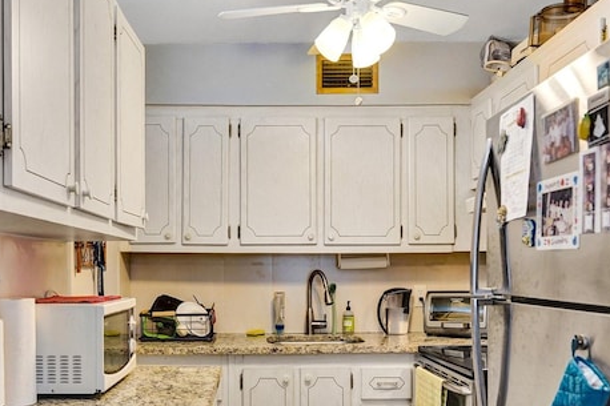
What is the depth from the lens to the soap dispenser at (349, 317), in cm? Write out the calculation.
Opposite edges: (348, 300), (348, 335)
True size across the view ≈ 20.8 cm
Size in pixels = 335 − 300 = 35 px
Focal length ≈ 550 px
Depth = focal length × true size ÷ size in pixels = 550 × 20.8 ÷ 35 = 326.9 cm
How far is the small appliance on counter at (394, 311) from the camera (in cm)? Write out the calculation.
Opposite edges: (394, 287), (394, 335)
True size across the view ≈ 28.5 cm
Size in pixels = 335 − 287 = 48 px
Depth = focal length × true size ÷ size in pixels = 550 × 28.5 ÷ 48 = 326.6 cm
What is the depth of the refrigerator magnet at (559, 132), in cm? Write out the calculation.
Opposite edges: (576, 101), (543, 163)
True size across the view ≈ 15.6 cm
Size in pixels = √((576 − 543)² + (163 − 101)²) = 70 px
Depth = focal length × true size ÷ size in pixels = 550 × 15.6 ÷ 70 = 122.6 cm
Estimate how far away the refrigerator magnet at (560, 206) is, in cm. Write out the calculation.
Opposite edges: (558, 175), (558, 249)
True size across the view ≈ 16.2 cm
Size in pixels = 249 − 175 = 74 px
Depth = focal length × true size ÷ size in pixels = 550 × 16.2 ÷ 74 = 120.4 cm
